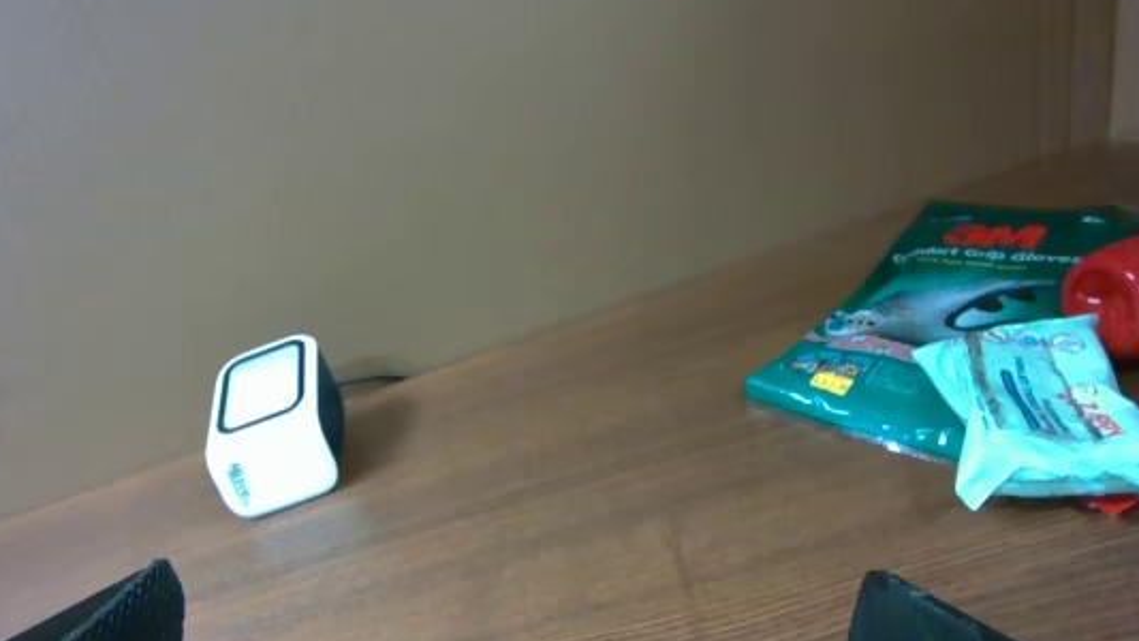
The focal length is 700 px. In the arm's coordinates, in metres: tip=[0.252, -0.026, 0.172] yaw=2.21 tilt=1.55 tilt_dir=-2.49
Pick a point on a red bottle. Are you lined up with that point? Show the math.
Red bottle: pixel (1137, 283)
Spot straight below the gripper: below the image
Gap right in the image ~ 0.266 m
Gap up in the image ~ 0.244 m
Image right, in the arm's axes = (cos(yaw), sin(yaw)) = (cos(2.21), sin(2.21)) = (-0.597, 0.803)
Image up, in the arm's axes = (-sin(yaw), cos(yaw)) = (-0.803, -0.597)
Move = gap right * image right + gap up * image up = 0.266 * (-0.597, 0.803) + 0.244 * (-0.803, -0.597) = (-0.355, 0.068) m
Target = tip + move = (0.252, -0.026) + (-0.355, 0.068) = (-0.103, 0.042) m
Distance to move = sqrt((-0.355)**2 + 0.068**2) = 0.361 m
Lined up (within 0.02 m)? 0.361 >= 0.02, so no
